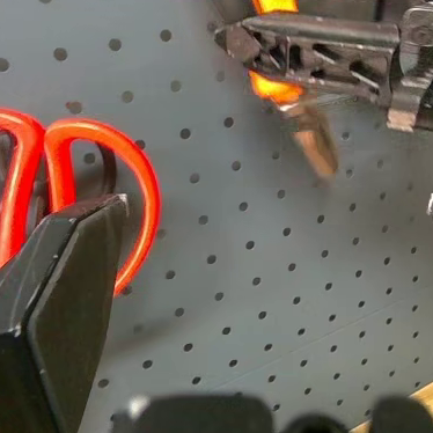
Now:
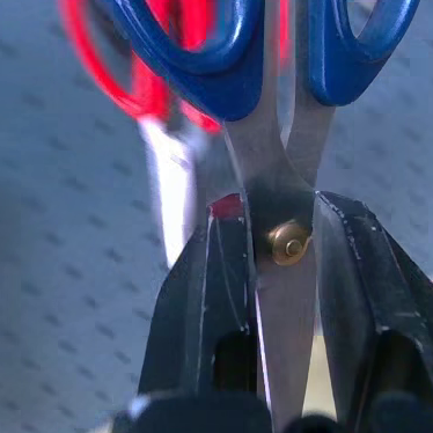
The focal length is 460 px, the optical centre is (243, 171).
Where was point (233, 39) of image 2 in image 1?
moved
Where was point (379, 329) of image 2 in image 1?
on the gripper
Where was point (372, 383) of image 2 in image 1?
on the gripper
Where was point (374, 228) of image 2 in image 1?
on the gripper
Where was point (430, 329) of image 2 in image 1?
on the gripper
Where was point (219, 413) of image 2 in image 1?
on the gripper
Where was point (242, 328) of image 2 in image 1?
on the gripper
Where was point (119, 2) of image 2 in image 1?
moved
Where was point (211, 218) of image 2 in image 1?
on the gripper
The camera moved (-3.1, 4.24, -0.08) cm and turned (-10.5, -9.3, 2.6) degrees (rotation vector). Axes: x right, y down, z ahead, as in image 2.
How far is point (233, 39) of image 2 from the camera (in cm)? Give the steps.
Same point in image 1: it moved, so can't triangulate
Depth: about 8.2 cm
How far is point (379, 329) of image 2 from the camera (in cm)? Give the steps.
Same point in image 1: it moves with the camera, so can't triangulate
Depth: about 6.5 cm
